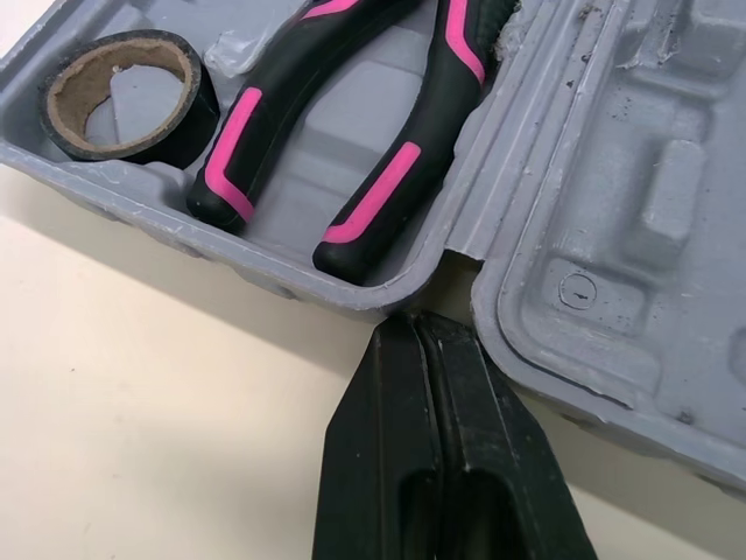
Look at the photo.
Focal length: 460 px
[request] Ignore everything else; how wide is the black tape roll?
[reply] about 44 mm
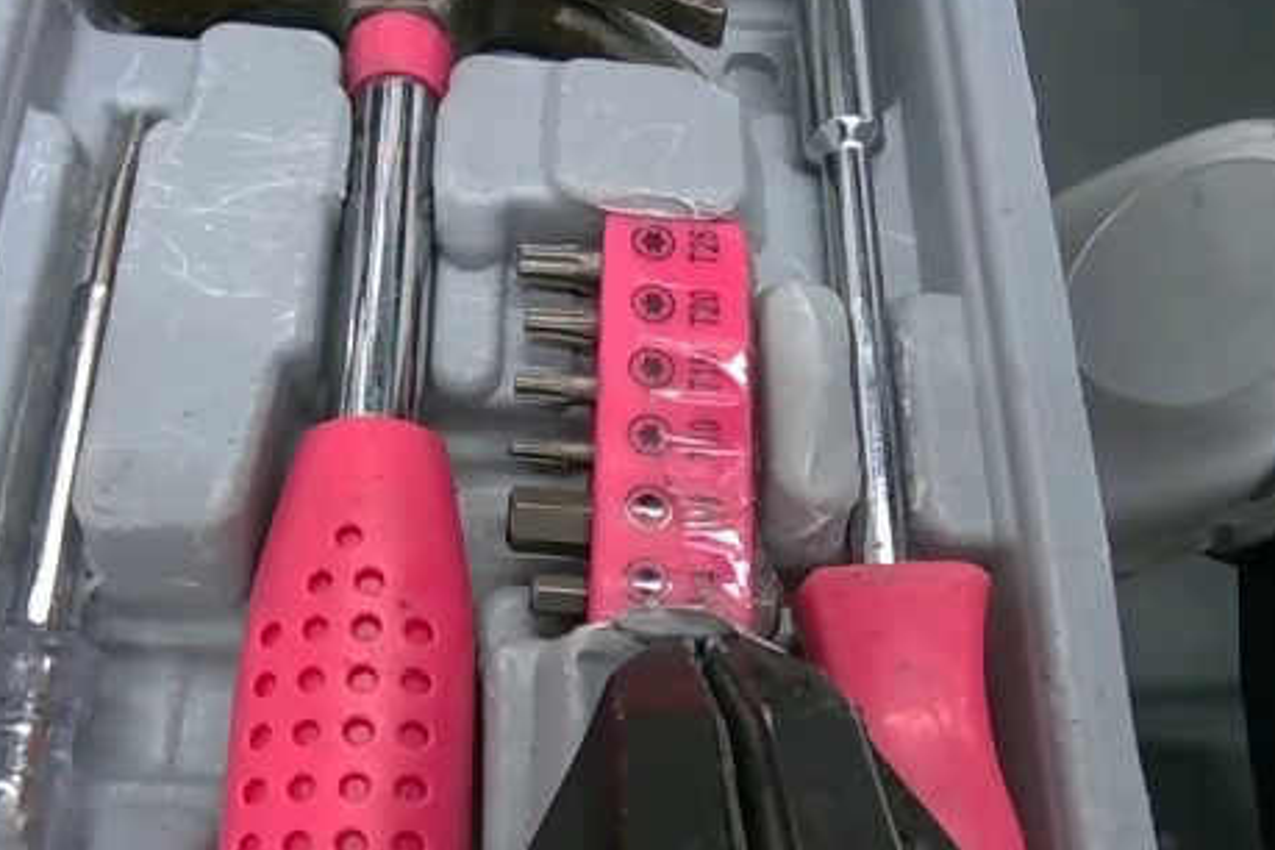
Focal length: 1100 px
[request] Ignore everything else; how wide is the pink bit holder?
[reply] about 16 mm
